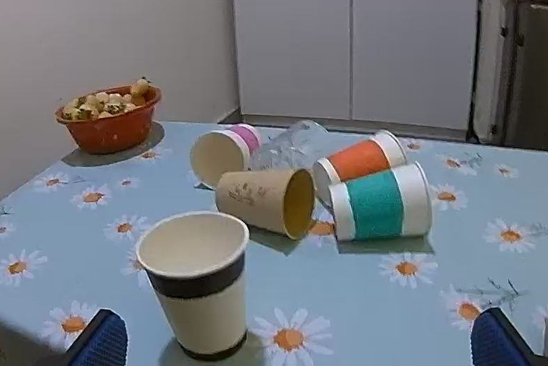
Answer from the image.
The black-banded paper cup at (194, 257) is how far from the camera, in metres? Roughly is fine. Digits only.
0.30
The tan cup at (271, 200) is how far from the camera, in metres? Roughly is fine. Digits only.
0.41
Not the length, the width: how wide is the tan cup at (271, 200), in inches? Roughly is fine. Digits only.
2
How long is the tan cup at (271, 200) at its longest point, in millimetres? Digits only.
100
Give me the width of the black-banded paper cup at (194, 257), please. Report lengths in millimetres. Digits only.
61
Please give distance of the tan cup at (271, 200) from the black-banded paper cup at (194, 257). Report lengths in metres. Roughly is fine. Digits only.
0.13
